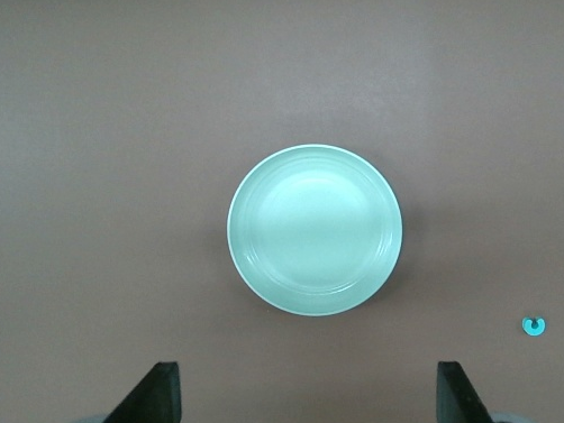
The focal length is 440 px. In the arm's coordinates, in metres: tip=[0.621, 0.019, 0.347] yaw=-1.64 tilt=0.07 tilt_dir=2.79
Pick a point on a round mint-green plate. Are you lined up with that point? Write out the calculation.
Round mint-green plate: at (315, 223)
Going straight down, the gripper lands at: (334, 213)
Gap right in the image ~ -0.023 m
Gap up in the image ~ -0.013 m
Image right, in the arm's axes = (cos(yaw), sin(yaw)) = (cos(-1.64), sin(-1.64)) = (-0.069, -0.998)
Image up, in the arm's axes = (-sin(yaw), cos(yaw)) = (0.998, -0.069)
Move = gap right * image right + gap up * image up = -0.023 * (-0.069, -0.998) + (-0.013) * (0.998, -0.069) = (-0.011, 0.024) m
New position = tip + move = (0.621, 0.019) + (-0.011, 0.024) = (0.610, 0.043) m
Length of the move = sqrt((-0.011)**2 + 0.024**2) = 0.026 m
Lined up (within 0.02 m)? 0.026 >= 0.02, so no
